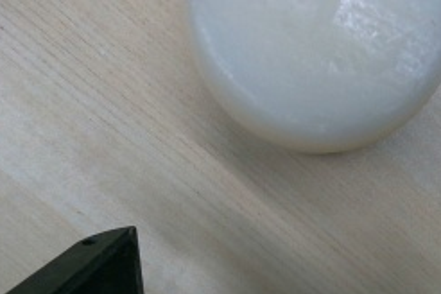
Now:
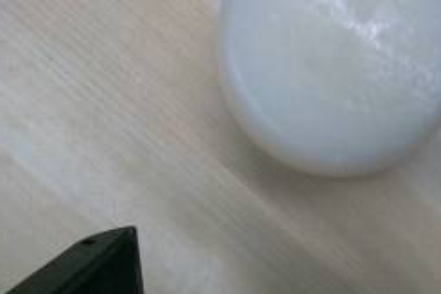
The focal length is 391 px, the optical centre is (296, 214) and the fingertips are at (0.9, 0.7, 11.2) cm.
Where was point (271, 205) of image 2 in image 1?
[251, 186]
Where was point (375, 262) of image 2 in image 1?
[364, 246]
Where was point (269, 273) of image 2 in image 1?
[252, 261]
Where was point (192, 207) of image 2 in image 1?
[166, 190]
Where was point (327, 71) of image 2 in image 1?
[306, 31]
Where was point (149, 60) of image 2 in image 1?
[113, 29]
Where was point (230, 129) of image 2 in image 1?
[205, 105]
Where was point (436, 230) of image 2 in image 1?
[428, 210]
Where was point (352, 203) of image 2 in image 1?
[337, 183]
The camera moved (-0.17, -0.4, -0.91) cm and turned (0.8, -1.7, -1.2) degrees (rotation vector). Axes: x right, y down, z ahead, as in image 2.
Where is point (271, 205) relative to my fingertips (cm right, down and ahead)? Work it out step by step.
In image 1: (251, 186)
Lens distortion: small
With the camera's turn undone = (251, 186) rotated by (-0.8, 1.7, 1.2) degrees = (263, 191)
Parallax in y = 191 - 205 = -14 px
Pixels from centre = 191 - 214 = -23 px
Depth = (focal length * move down - pixels from centre * move ahead) / parallax = (391 * (-0.4) - (-23) * (-0.91)) / (-14) = (-156.4 - 20.93) / (-14) = -177.33 / (-14) = 12.7 cm
Right of the camera = (x - centre x) * depth / focal length = (271 - 296) * 12.7 / 391 = -0.8 cm
Down from the camera = (y - centre y) * depth / focal length = (205 - 214) * 12.7 / 391 = -0.3 cm
Offset = (right, down, depth) - fingertips = (-0.8, -0.3, 12.7) - (0.9, 0.7, 11.2) = (-1.7, -1.0, 1.5) cm
If I closed now, would that point be between the fingertips? no
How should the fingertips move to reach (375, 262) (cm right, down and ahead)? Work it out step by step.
In image 1: (364, 246)
Lens distortion: small
With the camera's turn undone = (364, 246) rotated by (-0.8, 1.7, 1.2) degrees = (375, 253)
Parallax in y = 253 - 262 = -9 px, too small to triangulate
Depth: about 13.4 cm
Right of the camera = (x - centre x) * depth / focal length = (375 - 296) * 13.4 / 391 = 2.7 cm
Down from the camera = (y - centre y) * depth / focal length = (262 - 214) * 13.4 / 391 = 1.6 cm
Offset = (right, down, depth) - fingertips = (2.7, 1.6, 13.4) - (0.9, 0.7, 11.2) = (1.8, 0.9, 2.2) cm
If I closed now, would that point be between the fingertips? no
